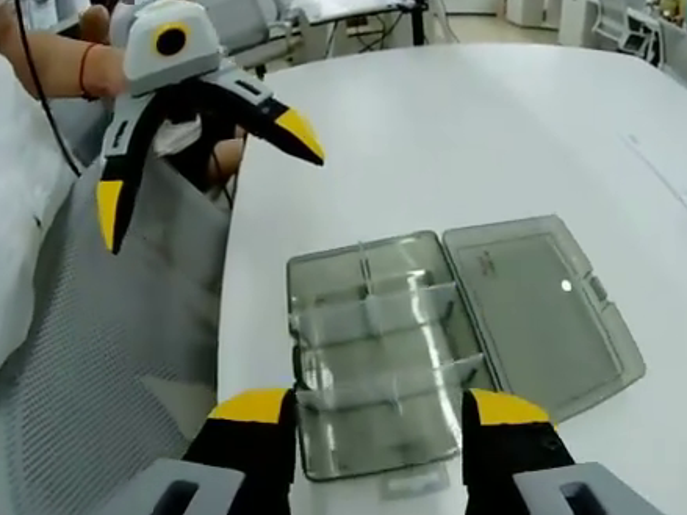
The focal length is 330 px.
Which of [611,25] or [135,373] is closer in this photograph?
[135,373]

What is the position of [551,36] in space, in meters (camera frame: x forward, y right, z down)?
(2.934, 2.616, -2.875)

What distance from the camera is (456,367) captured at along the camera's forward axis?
18.1 centimetres

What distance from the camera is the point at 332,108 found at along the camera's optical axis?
19.84 inches

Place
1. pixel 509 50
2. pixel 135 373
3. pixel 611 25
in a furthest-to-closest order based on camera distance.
pixel 611 25
pixel 509 50
pixel 135 373

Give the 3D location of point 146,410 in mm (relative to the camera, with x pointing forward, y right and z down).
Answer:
(200, -153, 116)

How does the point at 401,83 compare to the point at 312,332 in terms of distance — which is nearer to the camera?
the point at 312,332

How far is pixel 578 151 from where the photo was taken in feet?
1.141

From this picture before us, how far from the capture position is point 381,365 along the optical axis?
0.766ft

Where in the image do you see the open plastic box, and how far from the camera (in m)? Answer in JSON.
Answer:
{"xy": [387, 349], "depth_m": 0.241}

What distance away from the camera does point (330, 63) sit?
667 mm

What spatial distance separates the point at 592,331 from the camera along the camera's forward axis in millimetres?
189

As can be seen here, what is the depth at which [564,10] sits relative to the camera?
2.278 m

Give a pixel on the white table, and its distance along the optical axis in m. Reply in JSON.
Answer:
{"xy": [504, 129], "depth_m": 0.399}

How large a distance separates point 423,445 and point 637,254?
11.08 inches

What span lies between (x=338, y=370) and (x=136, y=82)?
268 mm

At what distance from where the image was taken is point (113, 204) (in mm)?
175

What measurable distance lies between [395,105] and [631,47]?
346.3 centimetres

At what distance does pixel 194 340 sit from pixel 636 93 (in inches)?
36.22
